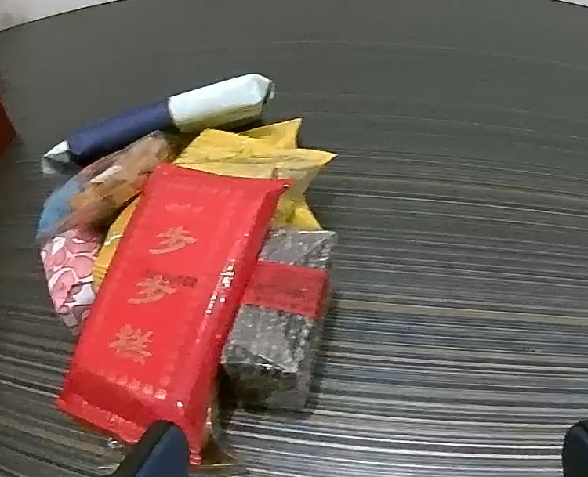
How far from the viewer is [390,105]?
11.41 inches

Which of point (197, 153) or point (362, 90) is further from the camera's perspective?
point (362, 90)

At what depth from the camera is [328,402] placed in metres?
0.17

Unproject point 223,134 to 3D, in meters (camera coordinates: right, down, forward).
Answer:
(-0.037, -0.053, 0.244)

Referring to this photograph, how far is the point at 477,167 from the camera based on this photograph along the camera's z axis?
246 mm

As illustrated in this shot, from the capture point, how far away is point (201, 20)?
0.42 metres

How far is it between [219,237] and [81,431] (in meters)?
0.10

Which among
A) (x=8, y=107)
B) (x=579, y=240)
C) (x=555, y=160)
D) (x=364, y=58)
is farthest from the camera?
(x=8, y=107)

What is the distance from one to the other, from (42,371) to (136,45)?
0.31m

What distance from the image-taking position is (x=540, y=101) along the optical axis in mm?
285

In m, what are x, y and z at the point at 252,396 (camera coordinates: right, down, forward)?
(-0.016, 0.056, 0.167)

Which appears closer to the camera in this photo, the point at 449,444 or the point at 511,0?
the point at 449,444

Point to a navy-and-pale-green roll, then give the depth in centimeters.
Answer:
(175,114), 23.8 centimeters

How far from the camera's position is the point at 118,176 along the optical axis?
20.0cm

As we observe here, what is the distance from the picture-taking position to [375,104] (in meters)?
0.29

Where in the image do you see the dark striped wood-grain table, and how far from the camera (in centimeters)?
(535, 228), 21.4 centimeters

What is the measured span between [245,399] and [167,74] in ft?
0.89

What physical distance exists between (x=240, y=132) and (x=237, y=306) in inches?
5.37

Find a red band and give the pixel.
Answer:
(287, 289)

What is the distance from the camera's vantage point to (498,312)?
0.19m
